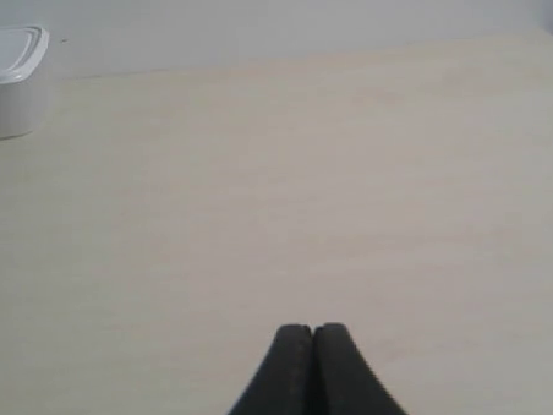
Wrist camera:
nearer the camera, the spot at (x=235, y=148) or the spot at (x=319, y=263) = spot at (x=319, y=263)
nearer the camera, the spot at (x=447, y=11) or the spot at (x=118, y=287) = spot at (x=118, y=287)
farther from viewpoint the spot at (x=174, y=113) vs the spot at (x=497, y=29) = spot at (x=497, y=29)
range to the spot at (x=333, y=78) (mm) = 640
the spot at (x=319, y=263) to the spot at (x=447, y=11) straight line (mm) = 424
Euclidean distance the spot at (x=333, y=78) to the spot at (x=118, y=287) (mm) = 348
